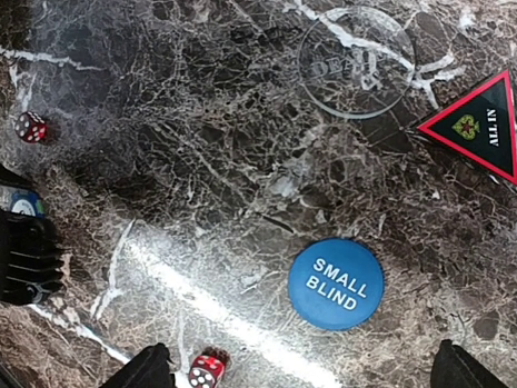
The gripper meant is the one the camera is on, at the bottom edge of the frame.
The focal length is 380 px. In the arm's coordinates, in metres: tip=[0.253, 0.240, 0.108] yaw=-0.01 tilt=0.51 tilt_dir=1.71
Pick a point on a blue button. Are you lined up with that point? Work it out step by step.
Blue button: pixel (337, 281)
Where the gripper would land: (318, 289)
Gap right in the image ~ 0.010 m
Gap up in the image ~ 0.004 m
Image right, in the arm's axes = (cos(yaw), sin(yaw)) = (cos(-0.01), sin(-0.01)) = (1.000, -0.010)
Image up, in the arm's axes = (-sin(yaw), cos(yaw)) = (0.010, 1.000)
Move = gap right * image right + gap up * image up = 0.010 * (1.000, -0.010) + 0.004 * (0.010, 1.000) = (0.010, 0.004) m
New position = tip + move = (0.253, 0.240) + (0.010, 0.004) = (0.263, 0.244) m
Distance to move = sqrt(0.010**2 + 0.004**2) = 0.011 m
Lined up (within 0.02 m)? 0.011 < 0.02, so yes
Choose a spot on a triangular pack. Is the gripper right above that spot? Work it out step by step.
Triangular pack: pixel (478, 126)
Where the gripper would land: (318, 289)
Gap right in the image ~ 0.082 m
Gap up in the image ~ 0.081 m
Image right, in the arm's axes = (cos(yaw), sin(yaw)) = (cos(-0.01), sin(-0.01)) = (1.000, -0.010)
Image up, in the arm's axes = (-sin(yaw), cos(yaw)) = (0.010, 1.000)
Move = gap right * image right + gap up * image up = 0.082 * (1.000, -0.010) + 0.081 * (0.010, 1.000) = (0.083, 0.080) m
New position = tip + move = (0.253, 0.240) + (0.083, 0.080) = (0.336, 0.320) m
Distance to move = sqrt(0.083**2 + 0.080**2) = 0.115 m
Lined up (within 0.02 m)? 0.115 >= 0.02, so no
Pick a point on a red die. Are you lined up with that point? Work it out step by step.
Red die: pixel (30, 126)
Where the gripper would land: (318, 289)
Gap right in the image ~ -0.179 m
Gap up in the image ~ 0.089 m
Image right, in the arm's axes = (cos(yaw), sin(yaw)) = (cos(-0.01), sin(-0.01)) = (1.000, -0.010)
Image up, in the arm's axes = (-sin(yaw), cos(yaw)) = (0.010, 1.000)
Move = gap right * image right + gap up * image up = -0.179 * (1.000, -0.010) + 0.089 * (0.010, 1.000) = (-0.178, 0.091) m
New position = tip + move = (0.253, 0.240) + (-0.178, 0.091) = (0.075, 0.331) m
Distance to move = sqrt((-0.178)**2 + 0.091**2) = 0.200 m
Lined up (within 0.02 m)? 0.200 >= 0.02, so no
